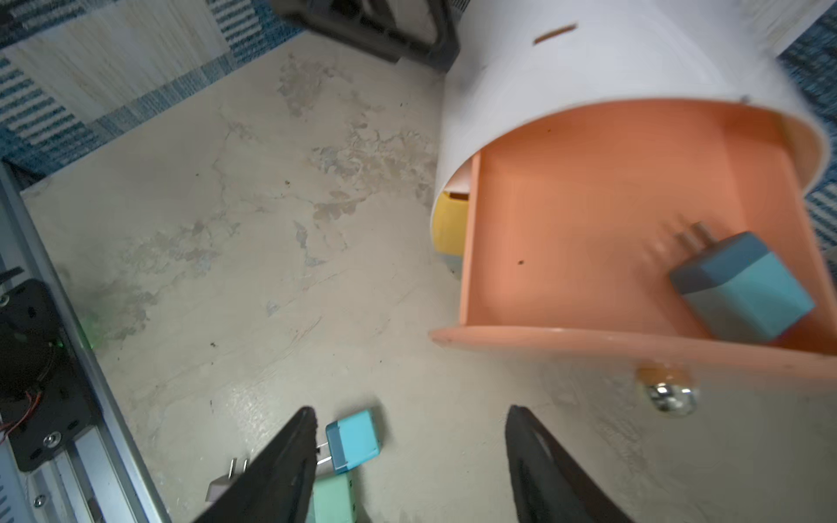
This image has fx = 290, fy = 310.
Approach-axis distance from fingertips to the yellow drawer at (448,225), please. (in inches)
around 6.2 in
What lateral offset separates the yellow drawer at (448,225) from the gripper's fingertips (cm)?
right 2.6 cm
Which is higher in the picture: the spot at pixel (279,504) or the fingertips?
the fingertips
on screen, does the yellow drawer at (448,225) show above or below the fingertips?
above
